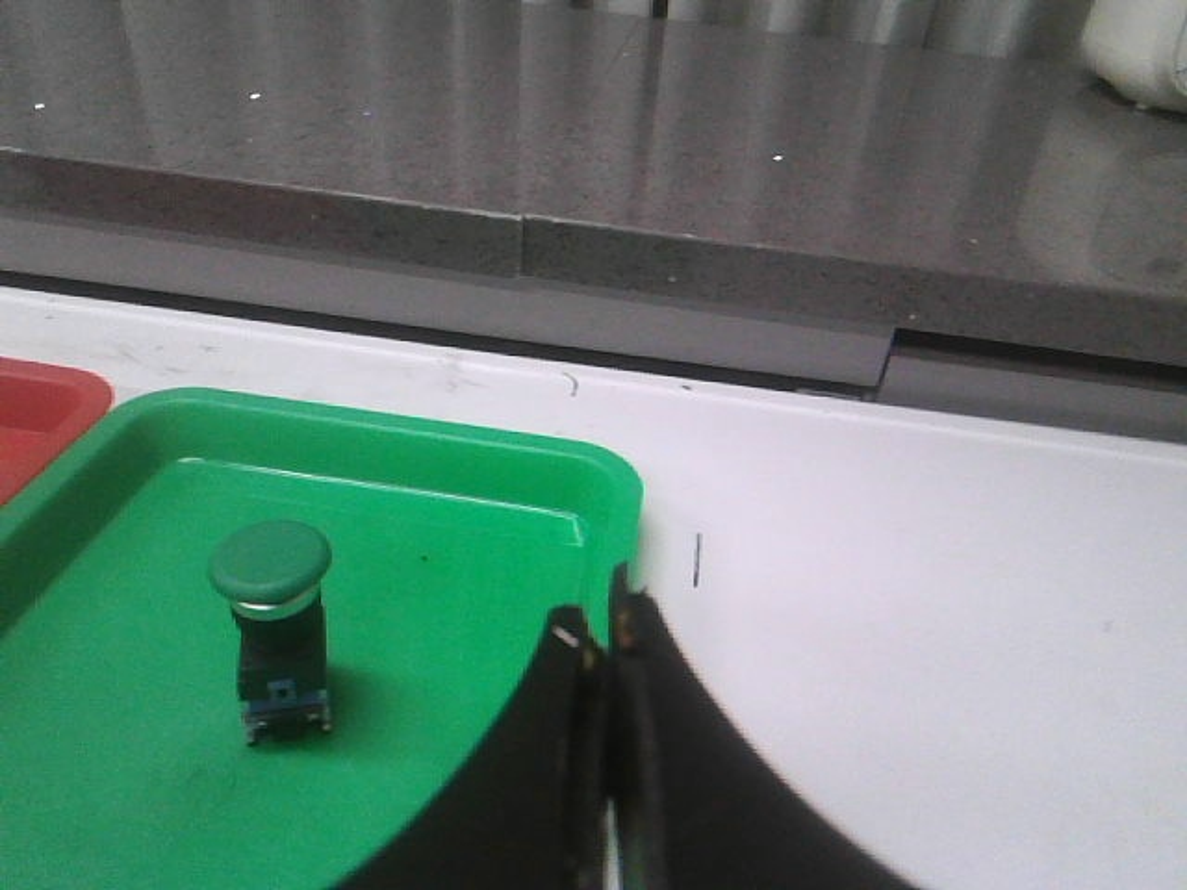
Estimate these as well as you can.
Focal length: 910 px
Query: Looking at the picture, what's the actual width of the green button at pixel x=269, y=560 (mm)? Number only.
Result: 37
